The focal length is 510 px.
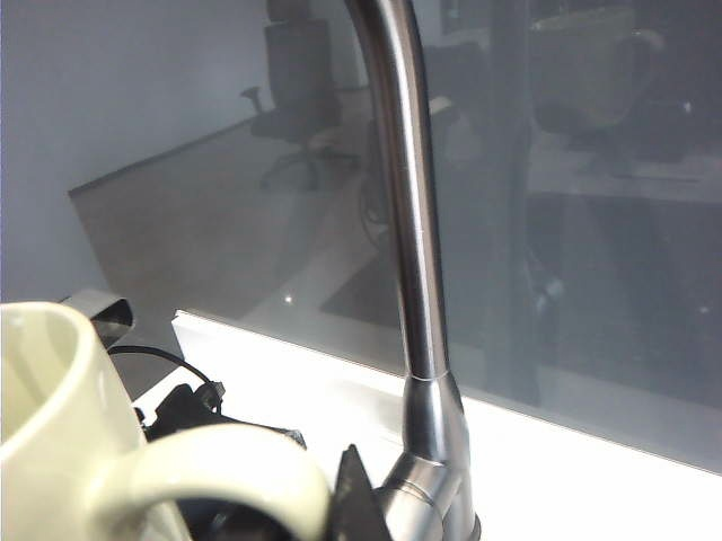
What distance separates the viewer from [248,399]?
50.2 centimetres

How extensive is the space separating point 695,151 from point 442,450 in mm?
201

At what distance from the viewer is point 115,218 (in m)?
0.52

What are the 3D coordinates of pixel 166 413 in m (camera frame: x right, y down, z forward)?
(-0.126, 0.090, 0.322)

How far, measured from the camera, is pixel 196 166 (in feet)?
1.37

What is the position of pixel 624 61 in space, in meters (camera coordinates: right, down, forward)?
(0.115, -0.093, 0.230)

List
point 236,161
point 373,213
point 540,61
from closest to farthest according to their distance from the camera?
point 540,61, point 373,213, point 236,161

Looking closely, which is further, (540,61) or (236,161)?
(236,161)

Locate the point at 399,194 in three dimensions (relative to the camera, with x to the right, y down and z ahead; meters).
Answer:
(0.015, -0.034, 0.233)

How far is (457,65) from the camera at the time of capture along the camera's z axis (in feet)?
0.88

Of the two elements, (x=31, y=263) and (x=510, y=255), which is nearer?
(x=510, y=255)

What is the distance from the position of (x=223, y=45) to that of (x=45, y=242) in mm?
414

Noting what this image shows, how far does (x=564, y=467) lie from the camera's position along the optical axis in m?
0.34

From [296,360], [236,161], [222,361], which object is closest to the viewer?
[236,161]

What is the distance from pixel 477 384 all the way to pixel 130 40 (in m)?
0.37

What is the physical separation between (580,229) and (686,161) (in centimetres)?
5.9

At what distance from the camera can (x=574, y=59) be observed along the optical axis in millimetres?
240

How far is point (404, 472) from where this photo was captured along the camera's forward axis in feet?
0.97

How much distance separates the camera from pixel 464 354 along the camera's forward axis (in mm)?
365

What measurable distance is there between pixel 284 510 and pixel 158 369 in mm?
560

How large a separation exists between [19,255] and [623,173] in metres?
0.71

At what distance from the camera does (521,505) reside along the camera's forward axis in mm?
363

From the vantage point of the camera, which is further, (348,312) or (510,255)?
(348,312)
